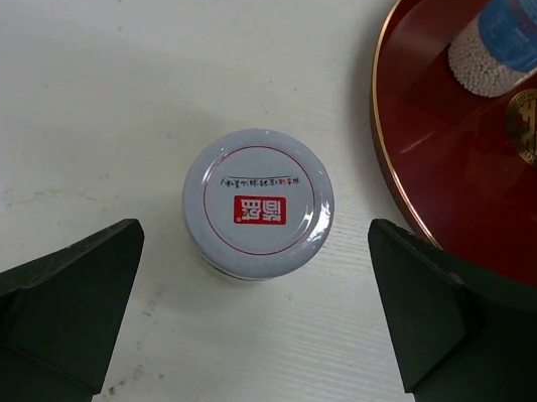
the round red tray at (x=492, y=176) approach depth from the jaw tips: 0.10 m.
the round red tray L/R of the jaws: Right.
